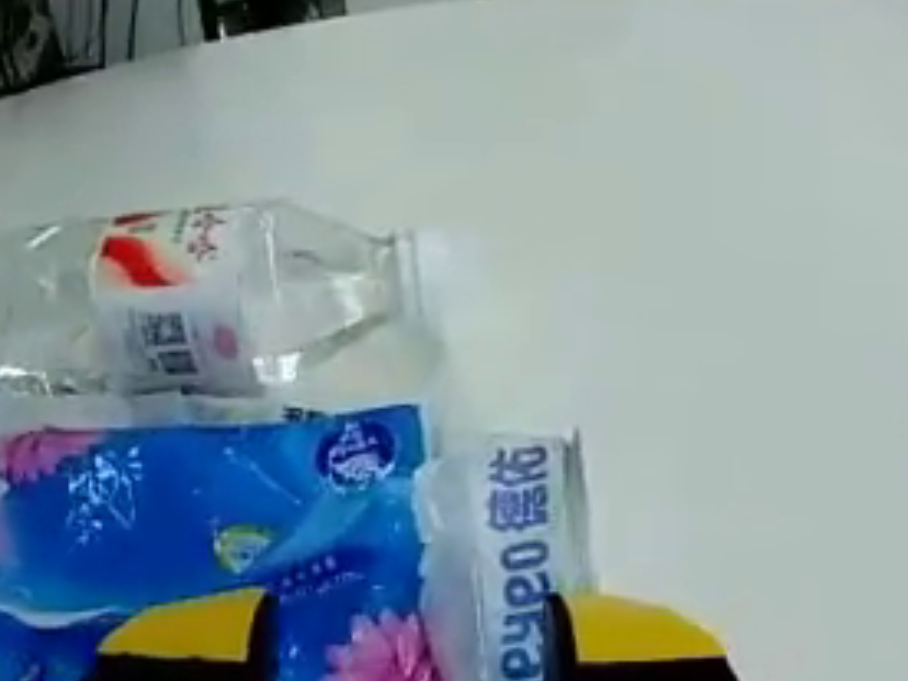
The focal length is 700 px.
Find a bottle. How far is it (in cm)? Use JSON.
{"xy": [281, 304], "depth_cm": 20.6}
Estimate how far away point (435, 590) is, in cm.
15.7
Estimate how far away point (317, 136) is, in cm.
36.8
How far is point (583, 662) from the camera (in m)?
0.08
